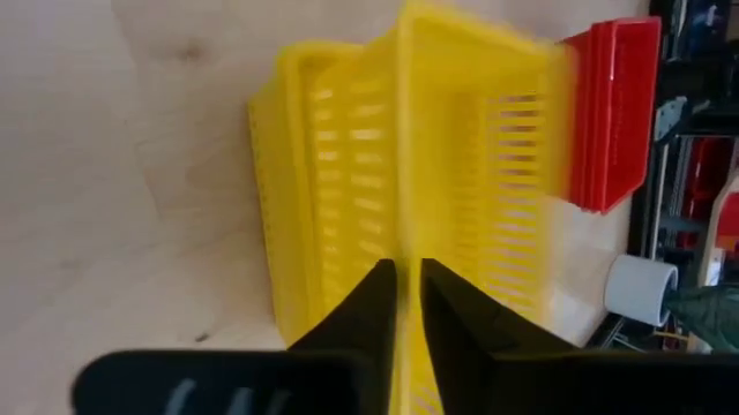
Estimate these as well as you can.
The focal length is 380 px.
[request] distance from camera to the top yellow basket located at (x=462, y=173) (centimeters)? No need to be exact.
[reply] 20cm
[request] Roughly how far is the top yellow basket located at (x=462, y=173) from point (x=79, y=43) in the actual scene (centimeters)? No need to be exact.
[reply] 17cm
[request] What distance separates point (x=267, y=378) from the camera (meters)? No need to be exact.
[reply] 0.04m
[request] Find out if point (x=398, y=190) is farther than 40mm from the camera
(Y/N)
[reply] Y
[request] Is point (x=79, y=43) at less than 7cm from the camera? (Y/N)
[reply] N
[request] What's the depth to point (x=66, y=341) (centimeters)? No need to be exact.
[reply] 14cm
